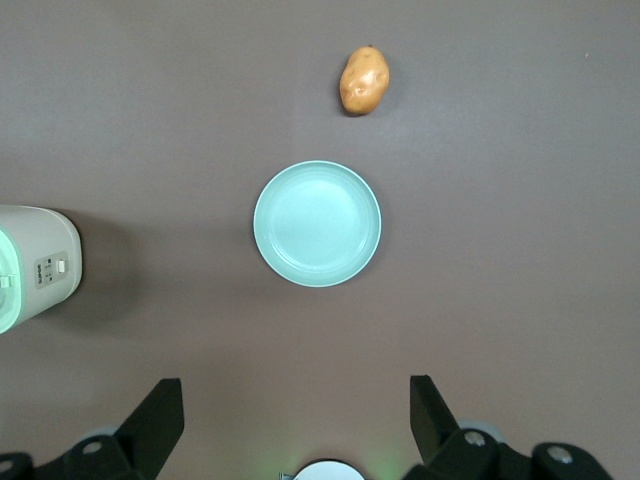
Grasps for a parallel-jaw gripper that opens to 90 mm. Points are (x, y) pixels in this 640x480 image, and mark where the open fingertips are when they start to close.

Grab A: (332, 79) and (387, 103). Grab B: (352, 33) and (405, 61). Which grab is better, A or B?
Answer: A

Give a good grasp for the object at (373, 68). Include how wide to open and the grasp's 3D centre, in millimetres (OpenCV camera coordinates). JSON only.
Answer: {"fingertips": [[336, 71], [390, 95]], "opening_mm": 86, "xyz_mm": [58, -230, 562]}

